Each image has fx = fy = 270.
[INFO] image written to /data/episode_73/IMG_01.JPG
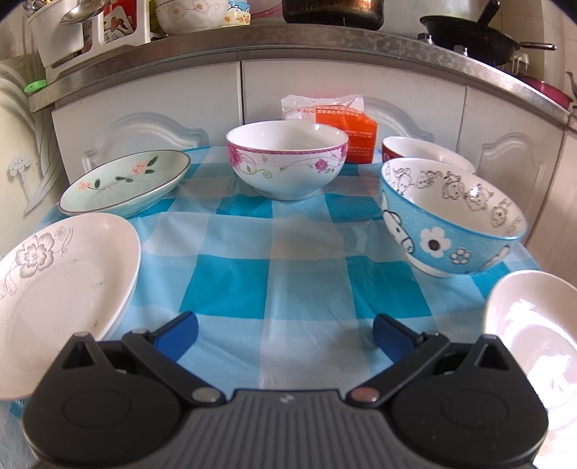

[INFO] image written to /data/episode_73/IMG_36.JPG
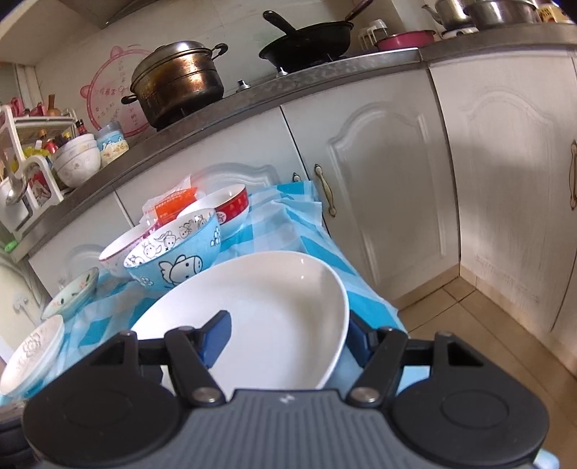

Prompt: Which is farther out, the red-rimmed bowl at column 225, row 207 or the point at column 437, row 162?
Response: The point at column 437, row 162.

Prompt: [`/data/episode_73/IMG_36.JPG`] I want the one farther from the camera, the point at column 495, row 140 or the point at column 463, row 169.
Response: The point at column 463, row 169.

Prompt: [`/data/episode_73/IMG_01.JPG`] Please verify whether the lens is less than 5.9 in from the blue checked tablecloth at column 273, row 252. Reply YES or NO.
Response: NO.

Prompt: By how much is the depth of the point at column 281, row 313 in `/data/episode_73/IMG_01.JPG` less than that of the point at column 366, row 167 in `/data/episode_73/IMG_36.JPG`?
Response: 17 in.

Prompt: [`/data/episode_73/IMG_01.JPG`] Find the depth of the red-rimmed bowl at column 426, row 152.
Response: 11 in.

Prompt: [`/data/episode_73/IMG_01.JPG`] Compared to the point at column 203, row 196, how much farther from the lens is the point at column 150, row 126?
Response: 4 in.

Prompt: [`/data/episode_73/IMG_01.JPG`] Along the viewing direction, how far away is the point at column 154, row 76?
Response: 13 in.

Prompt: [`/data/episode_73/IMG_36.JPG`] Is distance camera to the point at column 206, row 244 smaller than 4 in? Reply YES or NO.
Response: NO.

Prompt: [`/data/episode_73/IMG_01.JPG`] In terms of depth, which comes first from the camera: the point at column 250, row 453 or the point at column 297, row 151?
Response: The point at column 250, row 453.

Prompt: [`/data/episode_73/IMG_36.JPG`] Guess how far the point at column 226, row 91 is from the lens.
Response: 35 in.

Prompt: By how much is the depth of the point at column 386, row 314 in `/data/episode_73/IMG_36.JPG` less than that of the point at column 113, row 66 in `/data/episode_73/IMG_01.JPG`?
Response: 3 in.

